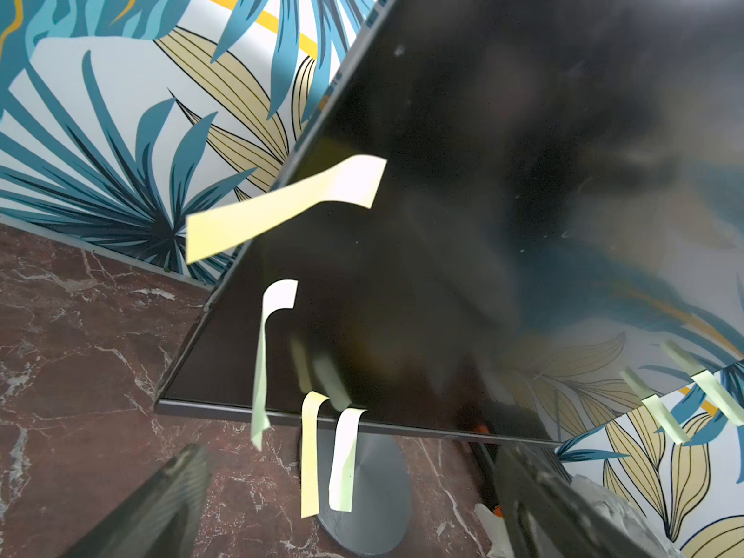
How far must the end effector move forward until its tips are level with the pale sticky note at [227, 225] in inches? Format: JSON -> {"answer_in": 0.8}
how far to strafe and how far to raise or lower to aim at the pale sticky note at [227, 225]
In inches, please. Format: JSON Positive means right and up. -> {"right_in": -1.4, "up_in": 2.4}
